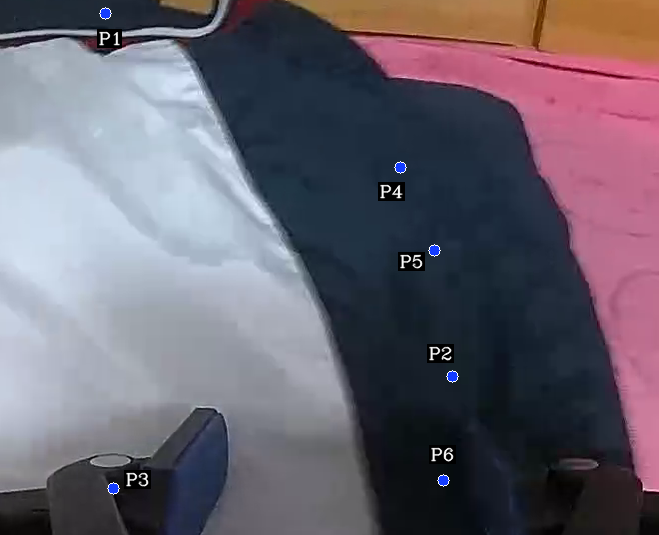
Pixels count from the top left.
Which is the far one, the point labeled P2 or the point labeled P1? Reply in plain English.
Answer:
Comparing how far the point labeled P2 and the point labeled P1 are from the camera, the farther is the point labeled P1.
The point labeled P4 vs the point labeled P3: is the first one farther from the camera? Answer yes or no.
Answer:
Yes
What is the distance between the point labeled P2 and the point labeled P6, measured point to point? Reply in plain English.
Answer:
Measured point to point, the point labeled P2 and the point labeled P6 are 1.1 inches apart.
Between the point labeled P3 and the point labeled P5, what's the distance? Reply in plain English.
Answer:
The direct distance between the point labeled P3 and the point labeled P5 works out to 4.9 inches.
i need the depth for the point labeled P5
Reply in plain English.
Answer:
From the viewpoint of this photo, the point labeled P5 is 7.8 inches away.
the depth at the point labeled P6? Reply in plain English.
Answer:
The depth at the point labeled P6 is 5.7 inches.
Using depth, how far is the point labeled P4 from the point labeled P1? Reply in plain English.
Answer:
The straight-line distance between the point labeled P4 and the point labeled P1 is 6.7 inches.
